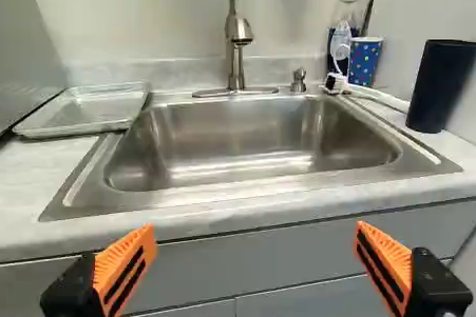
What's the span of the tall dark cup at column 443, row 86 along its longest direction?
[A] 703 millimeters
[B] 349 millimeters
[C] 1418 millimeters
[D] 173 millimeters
D
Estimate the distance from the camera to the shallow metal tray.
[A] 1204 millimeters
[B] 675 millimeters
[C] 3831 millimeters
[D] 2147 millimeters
B
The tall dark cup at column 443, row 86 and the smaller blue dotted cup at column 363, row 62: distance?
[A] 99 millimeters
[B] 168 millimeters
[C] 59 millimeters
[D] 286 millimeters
D
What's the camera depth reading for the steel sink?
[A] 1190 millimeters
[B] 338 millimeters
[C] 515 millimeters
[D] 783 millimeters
D
